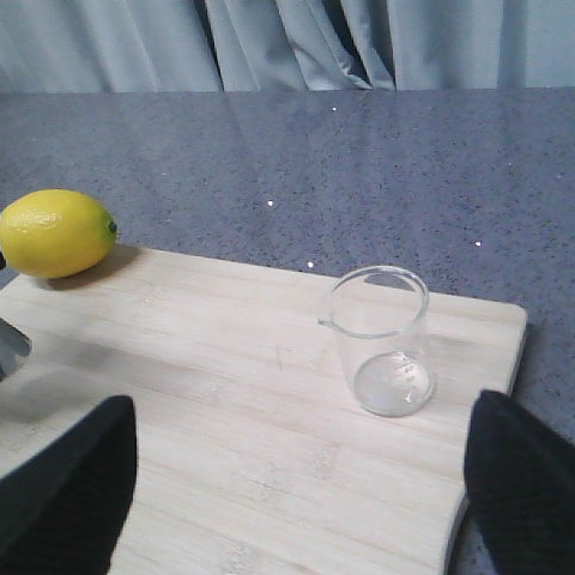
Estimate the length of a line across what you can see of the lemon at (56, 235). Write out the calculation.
Real size ~ 6.5 cm
Opposite edges: (35, 191), (75, 272)
Size in pixels = sqrt((75 - 35)**2 + (272 - 191)**2) = 90 px
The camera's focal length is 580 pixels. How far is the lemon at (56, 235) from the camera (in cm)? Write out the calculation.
Depth = focal length * real size / size in pixels = 580 * 6.5 / 90 = 41.9 cm
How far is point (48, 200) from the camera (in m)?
0.418
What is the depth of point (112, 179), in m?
0.616
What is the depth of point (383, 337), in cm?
25.9
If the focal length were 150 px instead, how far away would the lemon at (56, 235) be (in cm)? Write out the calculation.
Depth = focal length * real size / size in pixels = 150 * 6.5 / 90 = 10.8 cm
